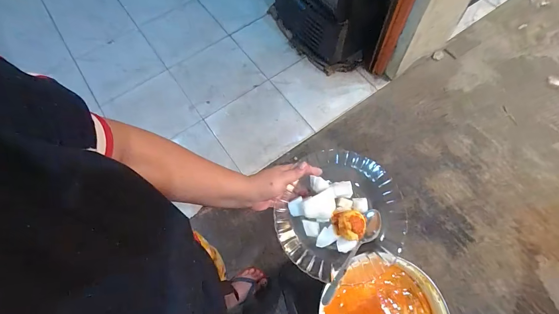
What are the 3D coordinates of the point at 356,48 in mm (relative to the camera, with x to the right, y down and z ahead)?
(416, -584, 1537)

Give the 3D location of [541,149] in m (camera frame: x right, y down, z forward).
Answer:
(1.249, -0.037, 1.360)

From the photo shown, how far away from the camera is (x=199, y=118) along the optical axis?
1.486 metres

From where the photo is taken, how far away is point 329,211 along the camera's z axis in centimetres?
46.0

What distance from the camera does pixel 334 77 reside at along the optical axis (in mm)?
1534

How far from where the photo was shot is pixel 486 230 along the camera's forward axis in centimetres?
122.7

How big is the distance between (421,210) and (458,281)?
30.4 centimetres

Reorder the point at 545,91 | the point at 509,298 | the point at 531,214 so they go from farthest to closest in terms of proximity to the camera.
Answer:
the point at 545,91 > the point at 531,214 > the point at 509,298

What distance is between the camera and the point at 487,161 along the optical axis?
1.335 metres

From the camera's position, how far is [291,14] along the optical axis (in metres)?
1.567

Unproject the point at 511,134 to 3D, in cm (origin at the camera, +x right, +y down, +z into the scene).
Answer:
(112.3, -10.7, 138.2)

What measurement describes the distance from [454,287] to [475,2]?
5.425 feet

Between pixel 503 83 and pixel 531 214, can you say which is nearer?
pixel 531 214

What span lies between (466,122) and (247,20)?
4.618 ft

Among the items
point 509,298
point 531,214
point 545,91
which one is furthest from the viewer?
point 545,91

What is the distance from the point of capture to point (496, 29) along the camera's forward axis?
169.8 cm

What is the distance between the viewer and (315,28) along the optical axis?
148.9cm

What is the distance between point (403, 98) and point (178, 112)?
1.189m

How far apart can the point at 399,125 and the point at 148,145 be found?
1291 millimetres

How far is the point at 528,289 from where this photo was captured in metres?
1.126

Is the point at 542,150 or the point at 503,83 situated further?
the point at 503,83

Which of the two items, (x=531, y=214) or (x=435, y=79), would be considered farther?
(x=435, y=79)

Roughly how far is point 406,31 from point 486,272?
3.560 feet
